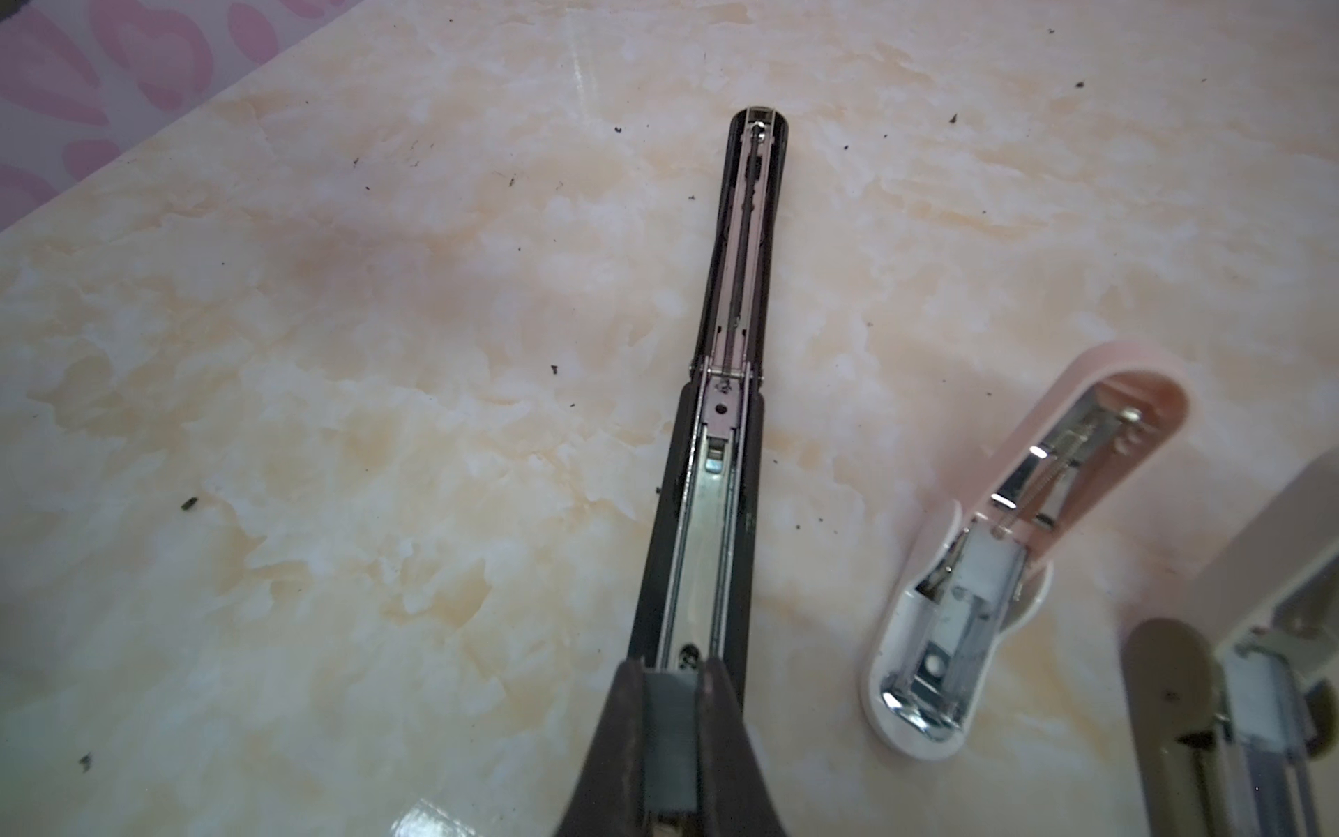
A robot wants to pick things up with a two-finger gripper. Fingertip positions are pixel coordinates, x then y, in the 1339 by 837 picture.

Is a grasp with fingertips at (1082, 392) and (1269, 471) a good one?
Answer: No

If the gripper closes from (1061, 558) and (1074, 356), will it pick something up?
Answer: Yes

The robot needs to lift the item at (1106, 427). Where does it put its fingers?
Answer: [[884, 538], [1058, 644]]

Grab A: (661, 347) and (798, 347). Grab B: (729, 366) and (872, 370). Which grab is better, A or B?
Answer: A

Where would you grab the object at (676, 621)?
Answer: [[672, 341], [789, 354]]

